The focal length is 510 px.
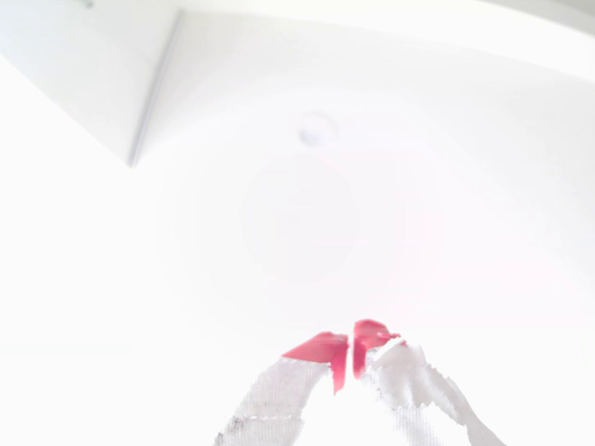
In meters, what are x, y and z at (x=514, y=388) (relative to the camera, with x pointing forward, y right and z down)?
(0.183, 0.089, 0.068)

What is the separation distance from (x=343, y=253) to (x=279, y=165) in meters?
0.04

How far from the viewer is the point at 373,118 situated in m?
0.20

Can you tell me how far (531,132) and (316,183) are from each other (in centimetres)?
9.6

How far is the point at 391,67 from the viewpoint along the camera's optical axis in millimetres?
206

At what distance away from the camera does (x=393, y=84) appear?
20.5 centimetres

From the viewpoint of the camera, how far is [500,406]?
0.598 feet

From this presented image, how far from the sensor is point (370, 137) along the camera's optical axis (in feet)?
0.66

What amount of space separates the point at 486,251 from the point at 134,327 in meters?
0.15

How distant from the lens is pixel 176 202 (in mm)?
204

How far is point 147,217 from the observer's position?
0.20 metres

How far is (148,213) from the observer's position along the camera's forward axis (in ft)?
0.67

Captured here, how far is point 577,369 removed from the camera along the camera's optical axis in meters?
0.18

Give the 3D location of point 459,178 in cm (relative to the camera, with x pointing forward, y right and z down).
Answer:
(19.6, 6.5, -1.8)

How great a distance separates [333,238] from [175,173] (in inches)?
2.76

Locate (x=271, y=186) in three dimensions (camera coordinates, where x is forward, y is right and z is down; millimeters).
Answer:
(201, -10, -14)

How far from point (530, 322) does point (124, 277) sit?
0.17 m

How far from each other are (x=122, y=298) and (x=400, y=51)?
159 mm
